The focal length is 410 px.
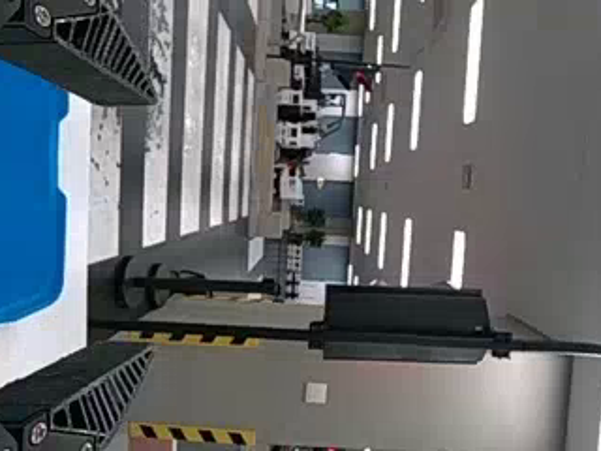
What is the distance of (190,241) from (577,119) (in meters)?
3.075

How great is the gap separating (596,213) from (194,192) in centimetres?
301.6

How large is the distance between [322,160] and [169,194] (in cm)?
965.3

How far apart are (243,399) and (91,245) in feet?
4.230

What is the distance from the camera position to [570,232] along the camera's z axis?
2.531 meters

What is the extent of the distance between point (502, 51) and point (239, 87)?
3.151 m

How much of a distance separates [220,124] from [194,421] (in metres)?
3.049

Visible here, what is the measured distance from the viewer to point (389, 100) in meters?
8.725

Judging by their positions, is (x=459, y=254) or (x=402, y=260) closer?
(x=459, y=254)

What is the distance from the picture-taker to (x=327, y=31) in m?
11.385

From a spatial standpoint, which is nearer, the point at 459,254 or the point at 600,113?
the point at 600,113

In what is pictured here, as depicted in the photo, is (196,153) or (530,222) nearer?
(530,222)

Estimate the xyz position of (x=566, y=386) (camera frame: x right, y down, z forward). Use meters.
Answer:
(1.621, 0.981, 2.441)

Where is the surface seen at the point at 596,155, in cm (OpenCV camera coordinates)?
(172.0, -41.1, 232.1)

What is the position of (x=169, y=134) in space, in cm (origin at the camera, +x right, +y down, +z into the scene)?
(-95.5, -67.0, 298.3)

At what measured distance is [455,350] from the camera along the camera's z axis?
1763mm

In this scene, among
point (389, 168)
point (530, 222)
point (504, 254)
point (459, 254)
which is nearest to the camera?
point (530, 222)

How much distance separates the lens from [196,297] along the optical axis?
10.826 ft

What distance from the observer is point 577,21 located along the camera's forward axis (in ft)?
8.451

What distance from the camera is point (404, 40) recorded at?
757.7cm

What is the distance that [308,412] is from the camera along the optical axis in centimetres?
251.0

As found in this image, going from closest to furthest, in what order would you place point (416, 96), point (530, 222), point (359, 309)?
point (359, 309) < point (530, 222) < point (416, 96)

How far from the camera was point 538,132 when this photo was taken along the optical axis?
2970 mm
